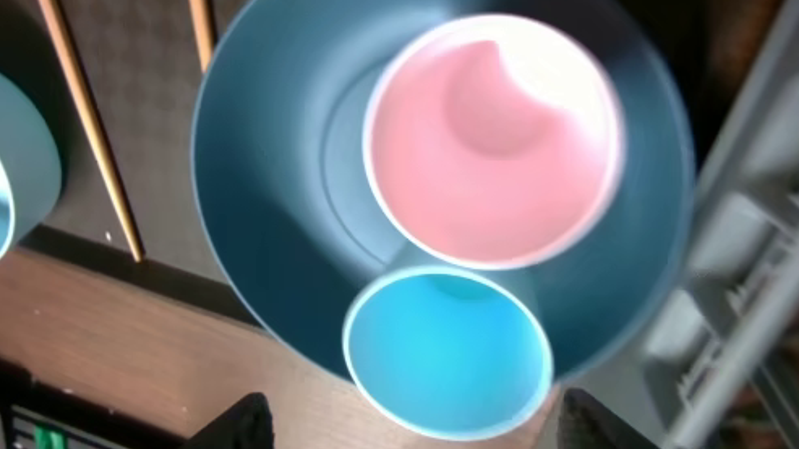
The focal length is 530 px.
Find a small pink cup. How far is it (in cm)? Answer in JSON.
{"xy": [496, 125], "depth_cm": 22.8}
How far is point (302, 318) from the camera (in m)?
0.262
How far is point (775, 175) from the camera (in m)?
0.164
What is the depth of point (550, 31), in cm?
13.7
